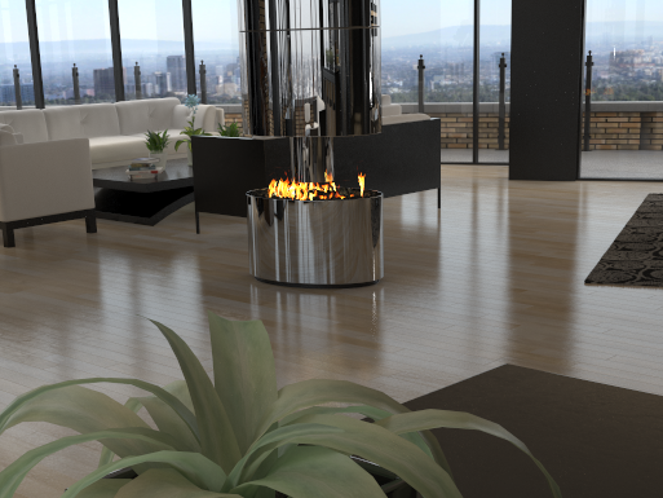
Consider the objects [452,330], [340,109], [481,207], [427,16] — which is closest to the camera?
[452,330]

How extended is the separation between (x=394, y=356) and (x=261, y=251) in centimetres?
184

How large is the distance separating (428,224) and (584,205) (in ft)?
5.14

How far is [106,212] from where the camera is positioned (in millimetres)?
9655

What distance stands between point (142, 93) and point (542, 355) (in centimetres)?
798

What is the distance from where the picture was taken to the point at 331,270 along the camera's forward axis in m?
6.76

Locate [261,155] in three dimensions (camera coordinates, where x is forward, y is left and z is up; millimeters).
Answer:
(8248, 500, 657)

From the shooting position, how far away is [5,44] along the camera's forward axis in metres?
11.1

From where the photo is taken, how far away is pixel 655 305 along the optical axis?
20.2ft

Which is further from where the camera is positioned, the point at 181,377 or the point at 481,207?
the point at 481,207

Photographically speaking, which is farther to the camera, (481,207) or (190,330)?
(481,207)

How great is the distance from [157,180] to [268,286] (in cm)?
278

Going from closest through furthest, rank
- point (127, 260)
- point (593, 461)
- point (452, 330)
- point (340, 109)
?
point (593, 461), point (452, 330), point (340, 109), point (127, 260)

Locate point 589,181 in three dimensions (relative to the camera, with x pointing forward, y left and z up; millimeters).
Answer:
(11170, -2485, 634)

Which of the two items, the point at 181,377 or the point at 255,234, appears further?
the point at 255,234

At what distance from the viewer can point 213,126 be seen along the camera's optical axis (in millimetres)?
11943

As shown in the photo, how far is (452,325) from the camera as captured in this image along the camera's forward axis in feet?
19.3

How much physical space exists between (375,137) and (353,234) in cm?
249

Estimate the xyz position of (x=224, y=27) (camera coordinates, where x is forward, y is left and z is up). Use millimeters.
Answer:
(13122, 1210, 2465)

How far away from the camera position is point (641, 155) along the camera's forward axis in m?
11.1

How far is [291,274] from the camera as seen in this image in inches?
269

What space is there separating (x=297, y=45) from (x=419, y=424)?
6.04 m

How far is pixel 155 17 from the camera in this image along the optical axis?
40.7 feet
